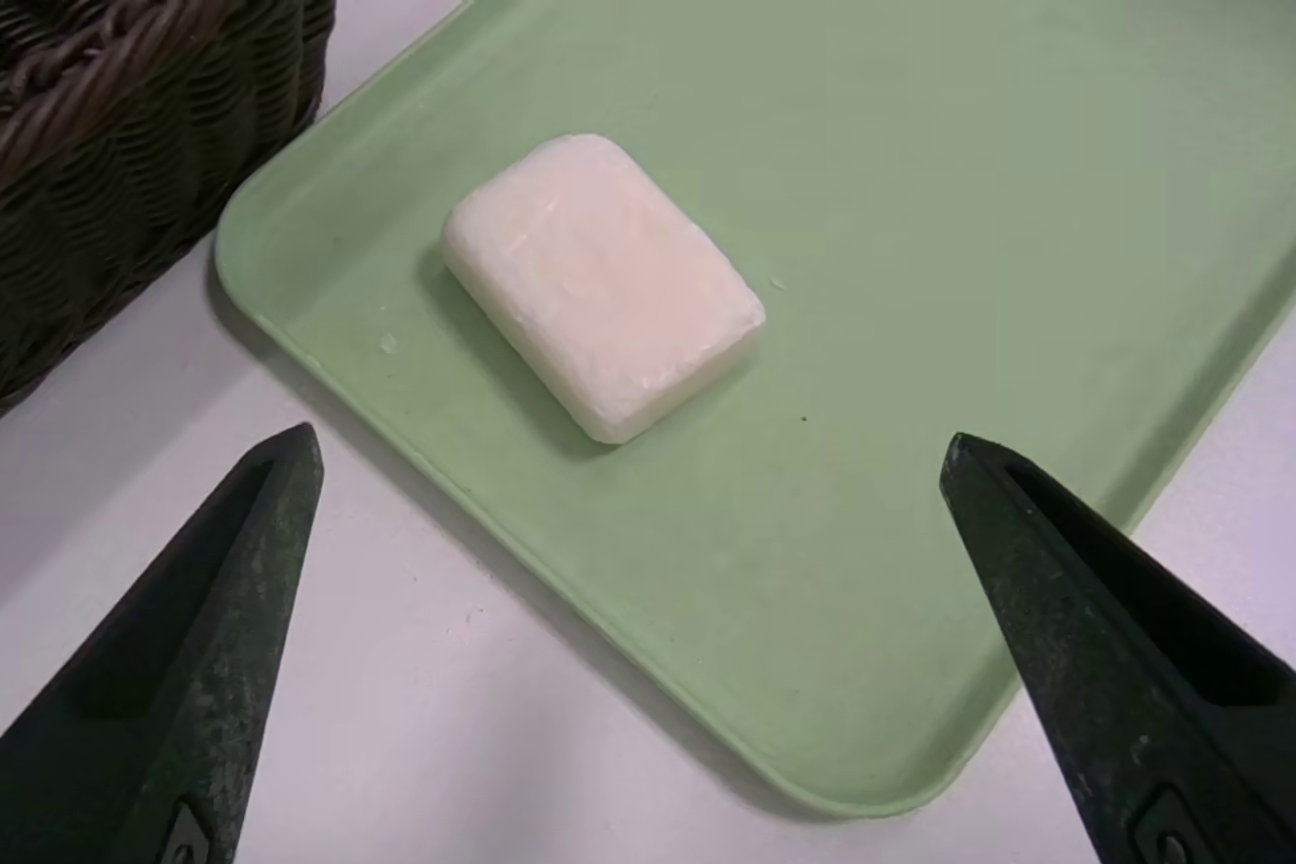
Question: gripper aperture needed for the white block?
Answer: Around 85 mm

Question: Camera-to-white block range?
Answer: Around 238 mm

